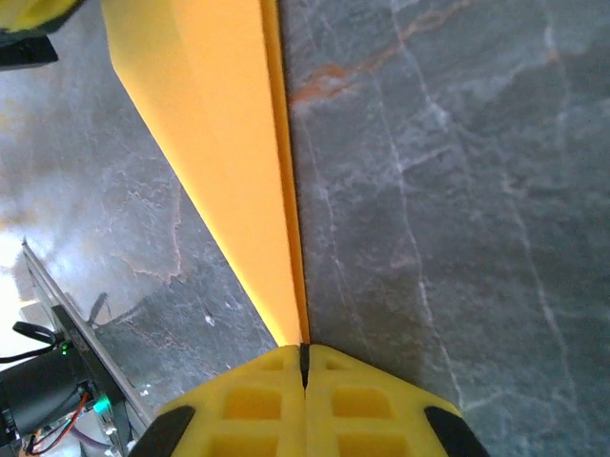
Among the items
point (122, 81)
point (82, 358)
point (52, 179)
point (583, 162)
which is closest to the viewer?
point (583, 162)

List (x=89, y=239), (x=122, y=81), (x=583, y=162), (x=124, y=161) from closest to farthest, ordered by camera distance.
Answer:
(x=583, y=162), (x=122, y=81), (x=124, y=161), (x=89, y=239)

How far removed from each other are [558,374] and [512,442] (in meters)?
0.016

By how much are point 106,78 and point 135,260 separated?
0.269ft

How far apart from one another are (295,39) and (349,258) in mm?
44

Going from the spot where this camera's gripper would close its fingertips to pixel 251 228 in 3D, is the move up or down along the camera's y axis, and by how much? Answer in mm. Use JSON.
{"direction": "up", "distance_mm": 35}

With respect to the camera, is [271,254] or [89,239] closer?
[271,254]

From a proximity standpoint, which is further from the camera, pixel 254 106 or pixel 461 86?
pixel 254 106

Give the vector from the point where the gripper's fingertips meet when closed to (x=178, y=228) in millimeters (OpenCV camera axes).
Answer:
(-47, -34, 40)

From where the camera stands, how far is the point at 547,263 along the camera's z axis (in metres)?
0.050

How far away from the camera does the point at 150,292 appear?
17.6 centimetres

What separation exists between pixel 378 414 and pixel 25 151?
39.1cm

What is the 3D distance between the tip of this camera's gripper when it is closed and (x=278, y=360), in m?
0.015

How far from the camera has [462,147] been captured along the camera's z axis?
0.054 metres

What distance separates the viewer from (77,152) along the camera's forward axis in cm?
20.5

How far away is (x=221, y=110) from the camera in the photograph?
9.2 centimetres

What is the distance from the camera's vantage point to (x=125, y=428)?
0.328 metres

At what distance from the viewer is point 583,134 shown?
0.044 meters

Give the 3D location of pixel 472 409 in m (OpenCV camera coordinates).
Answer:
(0.028, 0.032, 0.064)

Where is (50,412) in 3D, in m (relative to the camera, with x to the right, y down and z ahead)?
(-0.226, 0.164, 0.323)

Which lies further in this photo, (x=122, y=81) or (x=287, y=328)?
(x=122, y=81)

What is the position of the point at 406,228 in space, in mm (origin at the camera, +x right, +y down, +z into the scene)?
(17, 0, 65)

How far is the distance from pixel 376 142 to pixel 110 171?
0.150 m

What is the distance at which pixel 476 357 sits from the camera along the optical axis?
0.061m

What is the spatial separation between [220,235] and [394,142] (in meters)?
0.066

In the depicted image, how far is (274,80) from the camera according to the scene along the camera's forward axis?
0.251 ft

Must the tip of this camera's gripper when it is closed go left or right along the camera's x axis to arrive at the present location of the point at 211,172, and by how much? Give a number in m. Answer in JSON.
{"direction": "left", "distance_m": 0.028}
